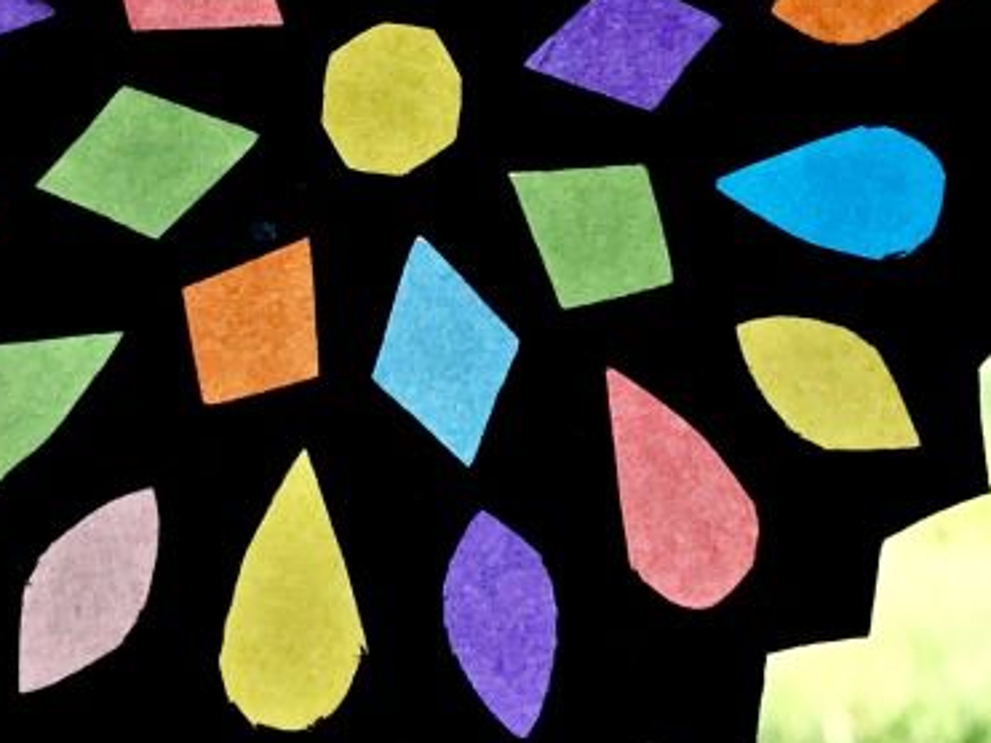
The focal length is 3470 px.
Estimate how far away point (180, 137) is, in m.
0.481
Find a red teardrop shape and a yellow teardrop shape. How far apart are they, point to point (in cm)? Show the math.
Red teardrop shape: pixel (677, 501), depth: about 49.7 cm
Yellow teardrop shape: pixel (292, 613), depth: about 48.7 cm
Gap across the image: about 5.7 cm
Depth gap = 49.7 - 48.7 = 1.0 cm
Straight-line distance = sqrt(gap across the image^2 + depth gap^2) = sqrt(5.7^2 + 1.0^2) = 5.8 cm
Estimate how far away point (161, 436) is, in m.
0.483
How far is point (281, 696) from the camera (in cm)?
48.6
